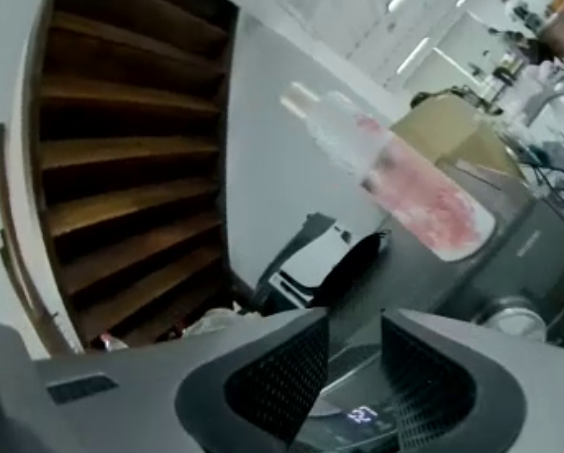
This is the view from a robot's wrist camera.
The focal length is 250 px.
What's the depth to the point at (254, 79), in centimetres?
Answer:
Approx. 161.8 cm.
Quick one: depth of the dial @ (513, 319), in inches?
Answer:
Approx. 5.1 in.
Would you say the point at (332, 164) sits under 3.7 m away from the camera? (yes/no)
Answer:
Yes.
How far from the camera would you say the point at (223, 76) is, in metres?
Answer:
Approx. 1.615 m.
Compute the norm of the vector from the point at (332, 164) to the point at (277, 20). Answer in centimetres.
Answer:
Approx. 126.4 cm.
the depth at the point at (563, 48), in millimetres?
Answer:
Approx. 1465 mm.
